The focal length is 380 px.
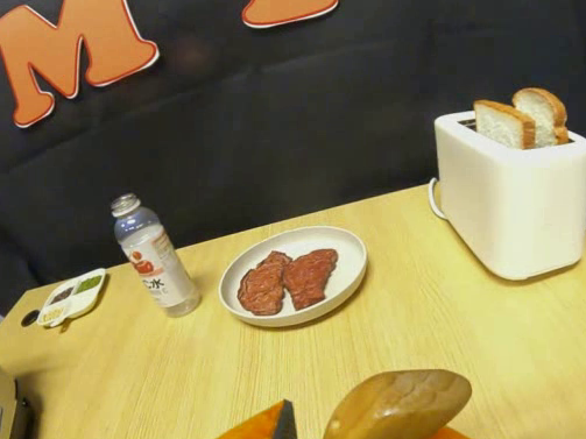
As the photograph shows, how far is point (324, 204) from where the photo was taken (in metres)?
0.691

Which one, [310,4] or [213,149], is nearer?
[310,4]

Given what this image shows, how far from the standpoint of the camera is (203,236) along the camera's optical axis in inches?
29.15

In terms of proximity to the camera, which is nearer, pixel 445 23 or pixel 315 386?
pixel 315 386

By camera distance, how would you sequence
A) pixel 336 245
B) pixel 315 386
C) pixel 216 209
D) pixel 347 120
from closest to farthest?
pixel 315 386 < pixel 336 245 < pixel 347 120 < pixel 216 209

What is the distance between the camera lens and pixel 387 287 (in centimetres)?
39.0

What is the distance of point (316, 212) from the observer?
654 millimetres

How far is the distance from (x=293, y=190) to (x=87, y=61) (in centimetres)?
49.1

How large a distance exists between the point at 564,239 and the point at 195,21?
0.628m

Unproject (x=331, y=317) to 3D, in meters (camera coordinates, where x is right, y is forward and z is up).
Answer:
(0.039, 0.372, -0.114)

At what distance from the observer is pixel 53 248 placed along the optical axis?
0.785 m

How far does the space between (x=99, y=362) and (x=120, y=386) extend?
0.242ft

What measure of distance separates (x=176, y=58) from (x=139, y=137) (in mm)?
179

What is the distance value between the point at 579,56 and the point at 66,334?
3.449ft

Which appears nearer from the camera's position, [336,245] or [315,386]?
[315,386]

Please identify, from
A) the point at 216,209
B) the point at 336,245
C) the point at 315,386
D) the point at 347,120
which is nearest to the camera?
the point at 315,386

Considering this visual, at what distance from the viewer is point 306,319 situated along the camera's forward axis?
365 millimetres

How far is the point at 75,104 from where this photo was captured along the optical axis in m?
0.609

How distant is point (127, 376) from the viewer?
1.185 ft

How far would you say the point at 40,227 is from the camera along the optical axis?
755 mm

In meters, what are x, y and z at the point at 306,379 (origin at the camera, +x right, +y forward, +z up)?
(0.010, 0.298, -0.157)

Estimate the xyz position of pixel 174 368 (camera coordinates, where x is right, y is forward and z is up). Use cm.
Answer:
(-13.0, 35.6, -17.7)

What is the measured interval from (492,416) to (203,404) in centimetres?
24.5
